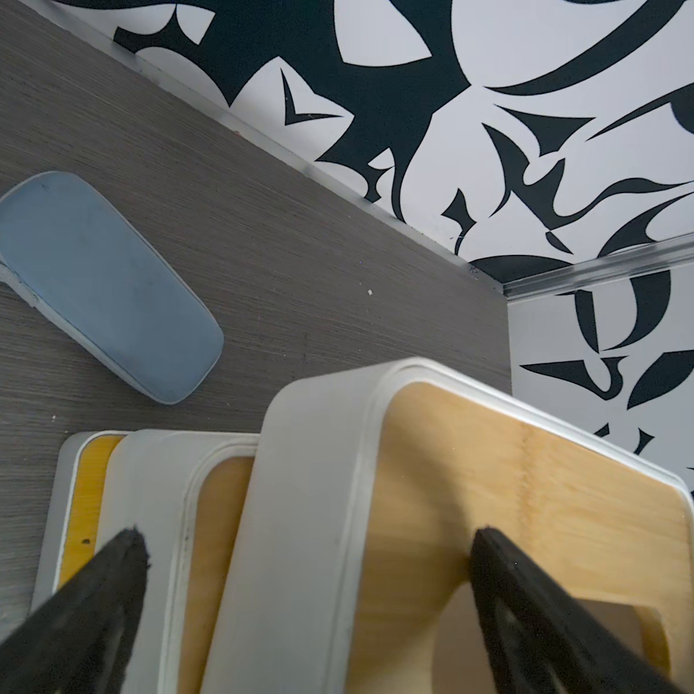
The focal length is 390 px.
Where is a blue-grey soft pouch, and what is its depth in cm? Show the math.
Location: (92, 276)
Endpoints: (68, 333), (141, 236)
Size in the image = √((141 − 68)² + (333 − 236)²) = 121 px
Actual size ≈ 8.3 cm
Distance = focal length × actual size / size in the image = 390 × 8.3 / 121 = 26.8 cm
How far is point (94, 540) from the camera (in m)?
0.200
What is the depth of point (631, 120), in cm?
43.0
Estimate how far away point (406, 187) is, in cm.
55.5
